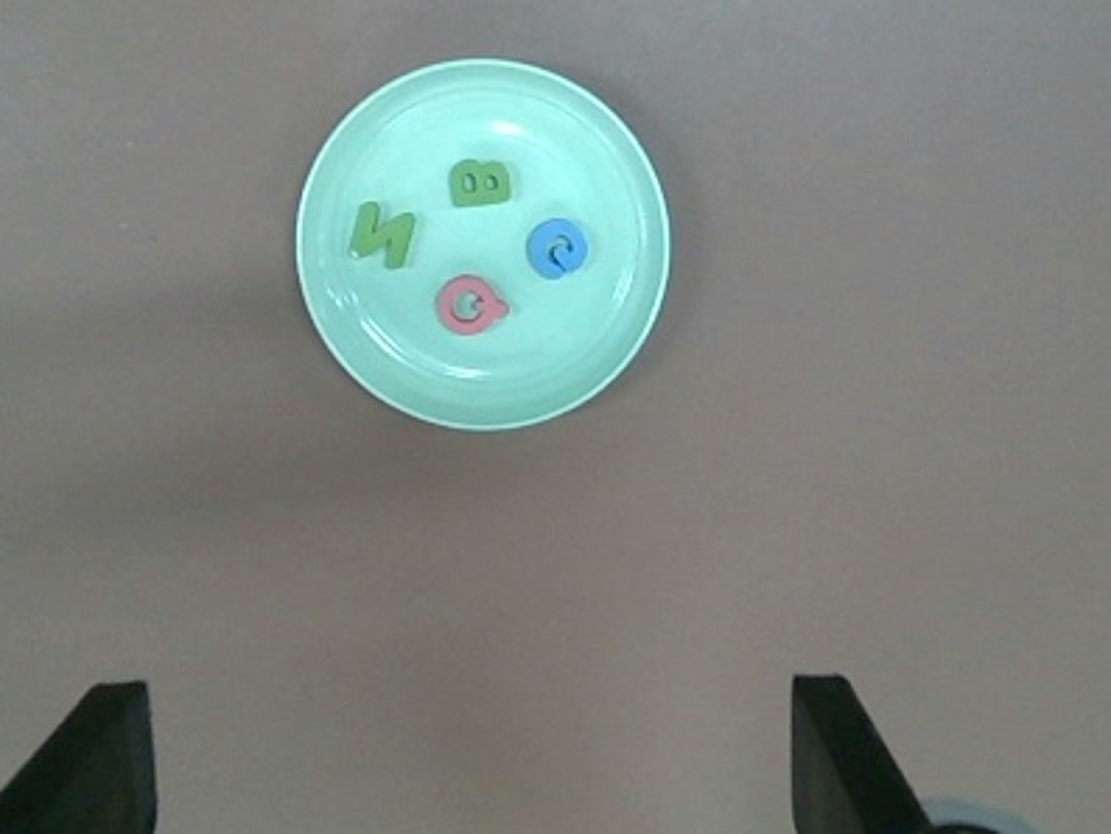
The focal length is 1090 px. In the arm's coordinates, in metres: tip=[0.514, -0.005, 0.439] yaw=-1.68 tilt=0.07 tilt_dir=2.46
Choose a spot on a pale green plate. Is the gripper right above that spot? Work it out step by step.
Pale green plate: at (485, 110)
Going straight down, the gripper lands at: (547, 271)
Gap right in the picture: about -0.033 m
Gap up in the picture: about 0.087 m
Picture right, in the arm's axes = (cos(yaw), sin(yaw)) = (cos(-1.68), sin(-1.68)) = (-0.109, -0.994)
Picture up, in the arm's axes = (-sin(yaw), cos(yaw)) = (0.994, -0.109)
Move = gap right * picture right + gap up * picture up = -0.033 * (-0.109, -0.994) + 0.087 * (0.994, -0.109) = (0.090, 0.023) m
Goal = tip + move = (0.514, -0.005) + (0.090, 0.023) = (0.604, 0.018) m
Length of the move = sqrt(0.090^2 + 0.023^2) = 0.093 m
Lined up (within 0.02 m)? 0.093 >= 0.02, so no
